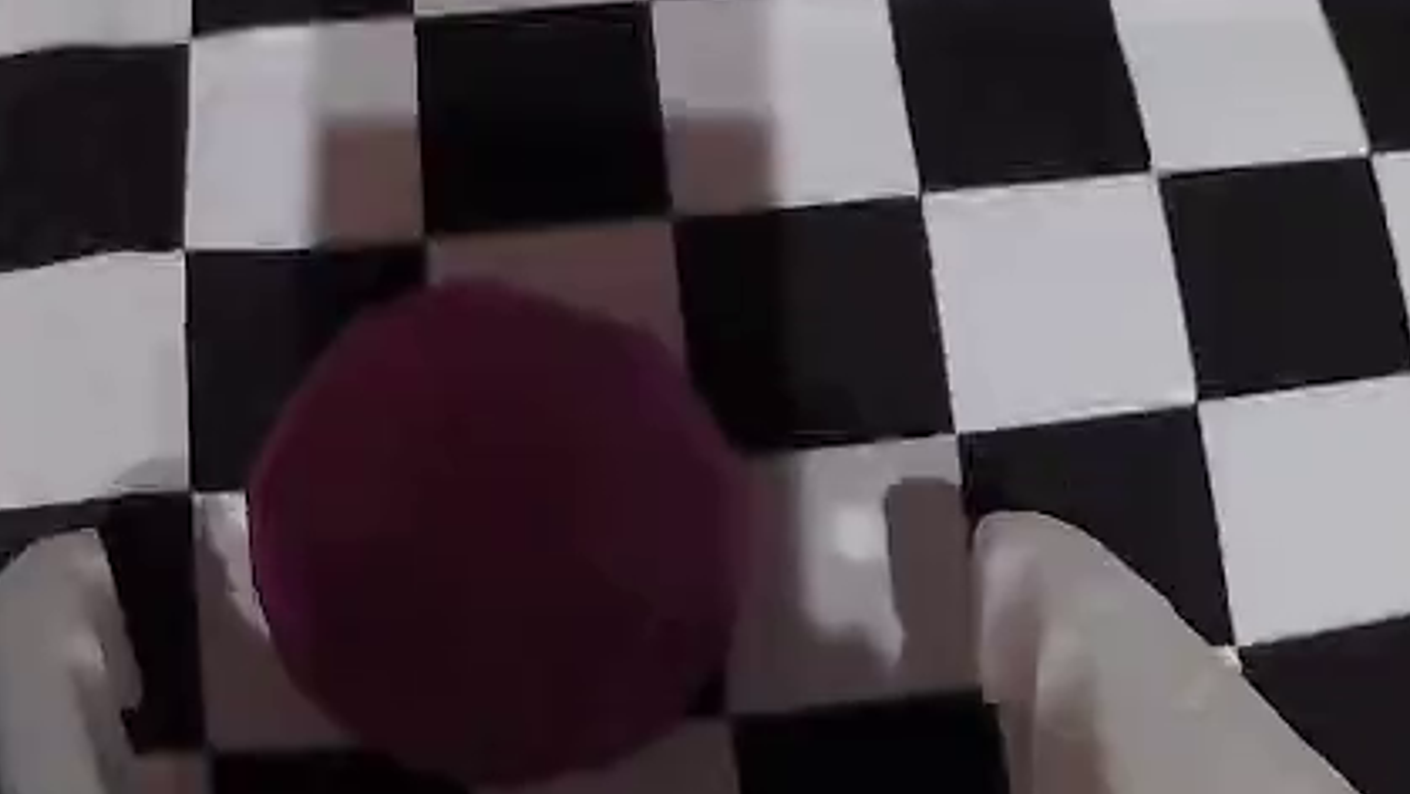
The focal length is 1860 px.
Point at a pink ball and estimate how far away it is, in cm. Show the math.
Position in the image: (496, 489)
Endpoints: (254, 468), (736, 606)
Apparent span = √((736 - 254)² + (606 - 468)²) = 501 px
Actual span ≈ 3.3 cm
Depth = focal length × actual span / apparent span = 1860 × 3.3 / 501 = 12.3 cm
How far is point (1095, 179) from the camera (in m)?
0.15
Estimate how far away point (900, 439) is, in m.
0.14
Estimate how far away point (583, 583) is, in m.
0.11
